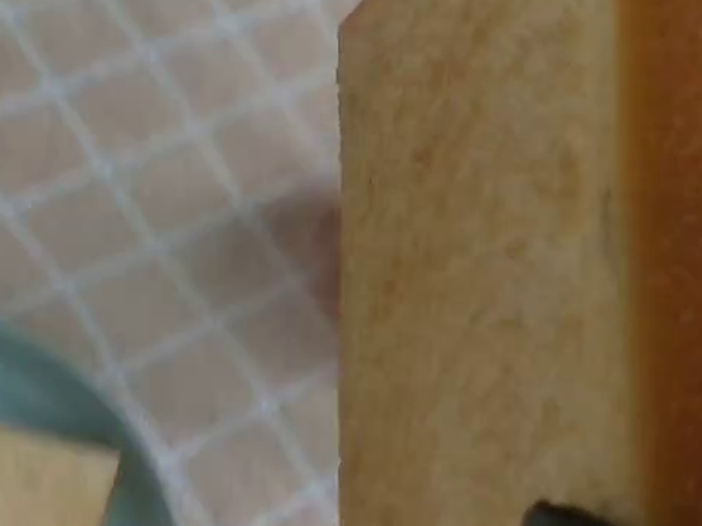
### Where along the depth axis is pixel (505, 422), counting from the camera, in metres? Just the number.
0.132

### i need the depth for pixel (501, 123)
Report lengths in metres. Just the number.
0.136

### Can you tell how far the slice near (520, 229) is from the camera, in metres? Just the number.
0.130

